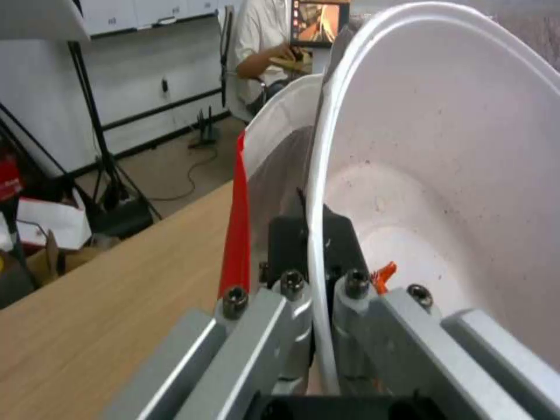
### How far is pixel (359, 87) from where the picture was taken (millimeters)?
182 millimeters.

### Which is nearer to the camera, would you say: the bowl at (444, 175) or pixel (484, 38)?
Pixel (484, 38).

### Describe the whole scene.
A gripper with grey metal fingers is at the rim of a large white container, with a small orange item near its fingers. Beside it is a wooden tabletop and something with a red edge. In the background, a person in a light shirt sits near a screen, and a whiteboard on a black stand is by the wall.

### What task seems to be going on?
Gripping a white container by its rim

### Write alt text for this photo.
A gripper's metal fingers straddle the rim of a white container above a wooden table, with a person in the background.

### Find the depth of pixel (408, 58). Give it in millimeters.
184 millimeters.

